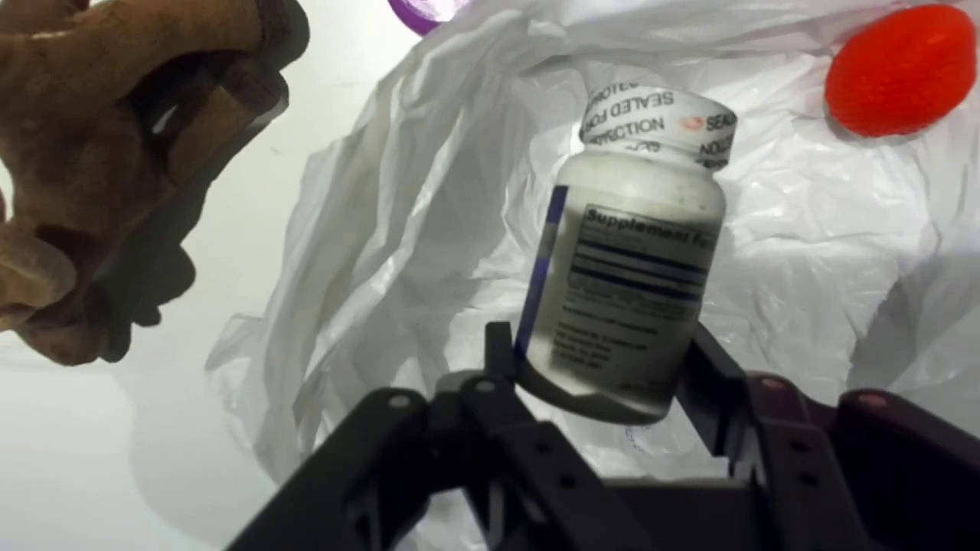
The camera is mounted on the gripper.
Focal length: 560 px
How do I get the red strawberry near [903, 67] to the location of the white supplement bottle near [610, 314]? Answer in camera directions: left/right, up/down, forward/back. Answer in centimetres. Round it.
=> Left 11 centimetres; down 8 centimetres; back 5 centimetres.
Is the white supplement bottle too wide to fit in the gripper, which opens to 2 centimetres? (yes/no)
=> Yes.
